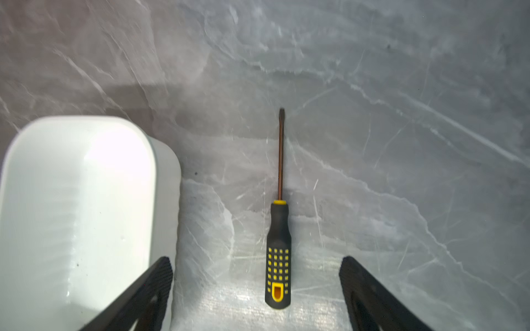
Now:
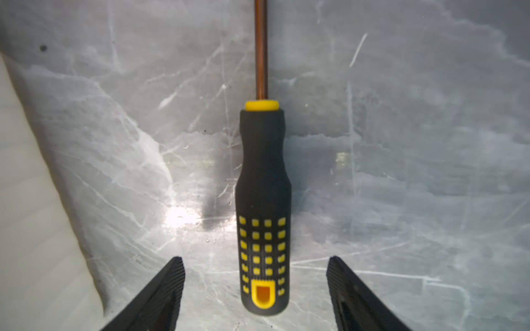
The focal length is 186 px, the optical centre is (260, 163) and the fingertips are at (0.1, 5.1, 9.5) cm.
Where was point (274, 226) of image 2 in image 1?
[284, 253]
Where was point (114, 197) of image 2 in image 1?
[202, 241]
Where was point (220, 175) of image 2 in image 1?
[258, 232]
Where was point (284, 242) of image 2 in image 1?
[287, 262]
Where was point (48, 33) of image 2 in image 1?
[199, 168]
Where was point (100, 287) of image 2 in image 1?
[172, 306]
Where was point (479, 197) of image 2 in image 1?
[381, 252]
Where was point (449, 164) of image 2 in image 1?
[362, 233]
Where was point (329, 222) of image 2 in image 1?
[311, 262]
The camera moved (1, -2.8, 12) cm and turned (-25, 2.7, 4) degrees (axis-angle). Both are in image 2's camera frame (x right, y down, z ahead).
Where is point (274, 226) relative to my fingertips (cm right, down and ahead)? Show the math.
In image 1: (284, 253)
Lens distortion: small, but non-square pixels can throw off triangulation
Depth by eye ≈ 7.5 cm
Right of the camera ≈ 0.6 cm
Down from the camera ≈ 2.4 cm
From the fingertips = (right, down, depth) - fingertips = (0.6, 2.4, 7.5) - (0.1, 5.1, 9.5) = (0.5, -2.7, -2.0) cm
If I closed now, would that point be between the fingertips? no
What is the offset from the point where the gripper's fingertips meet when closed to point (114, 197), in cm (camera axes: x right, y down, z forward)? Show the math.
In image 1: (202, 241)
Lens distortion: small
Corrected for the turn = (202, 241) rotated by (25, -2.7, -4) degrees = (200, 160)
Shift in x = 200 - 114 = 86 px
Pixels from centre = 200 - 260 = -60 px
Depth = (focal length · move right - pixels from centre · move ahead) / shift = (186 · 1 - (-60) · 12) / 86 = (186 - (-720)) / 86 = 906 / 86 = 10.5 cm
Right of the camera = (x - centre x) · depth / focal length = (114 - 260) · 10.5 / 186 = -8.2 cm
Down from the camera = (y - centre y) · depth / focal length = (197 - 163) · 10.5 / 186 = 1.9 cm
From the fingertips = (right, down, depth) - fingertips = (-8.2, 1.9, 10.5) - (0.1, 5.1, 9.5) = (-8.3, -3.2, 1.0) cm
If I closed now, would that point be between the fingertips? no
